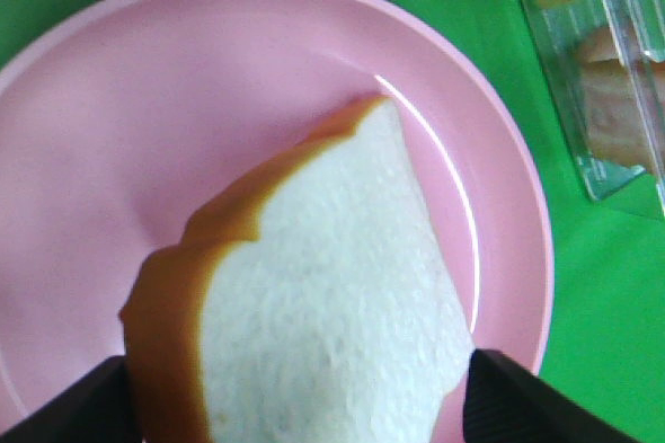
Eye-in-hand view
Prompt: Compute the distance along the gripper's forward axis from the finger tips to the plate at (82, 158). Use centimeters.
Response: Approx. 7.1 centimeters.

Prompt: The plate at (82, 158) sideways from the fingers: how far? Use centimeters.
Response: 6.7 centimeters left.

